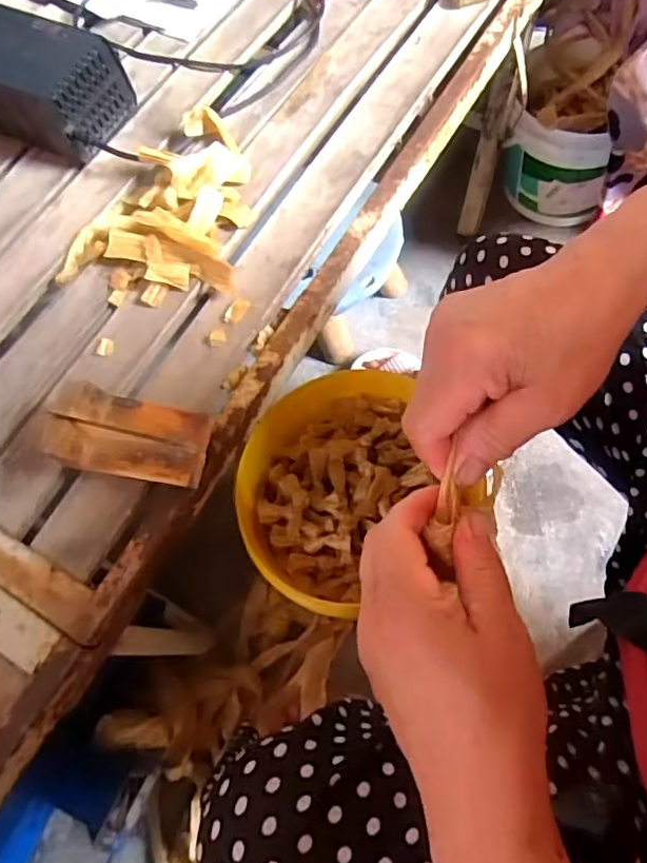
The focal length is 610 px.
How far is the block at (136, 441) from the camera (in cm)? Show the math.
Endpoints: (43, 416), (205, 459)
Actual size ≈ 13.3 cm
Size in pixels = √((205 − 43)² + (459 − 416)²) = 168 px
Depth = focal length × actual size / size in pixels = 610 × 13.3 / 168 = 48.3 cm
